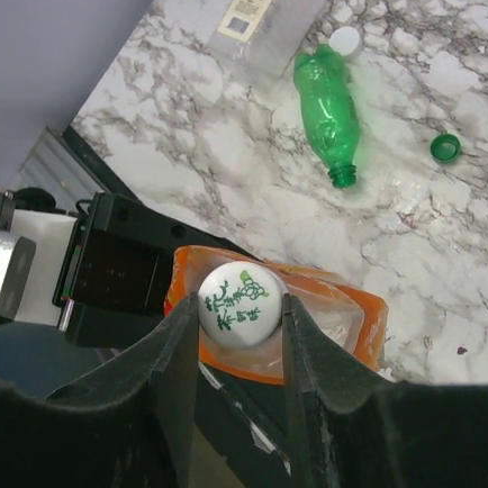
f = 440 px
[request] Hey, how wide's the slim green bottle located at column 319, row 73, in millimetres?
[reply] about 56 millimetres
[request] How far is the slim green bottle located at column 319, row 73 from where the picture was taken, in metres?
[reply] about 0.486 metres
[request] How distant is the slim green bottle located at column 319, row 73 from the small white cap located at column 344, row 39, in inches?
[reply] about 3.2 inches
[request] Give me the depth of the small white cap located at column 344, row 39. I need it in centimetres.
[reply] about 53.0 centimetres
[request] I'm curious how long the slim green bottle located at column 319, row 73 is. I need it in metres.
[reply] about 0.154 metres
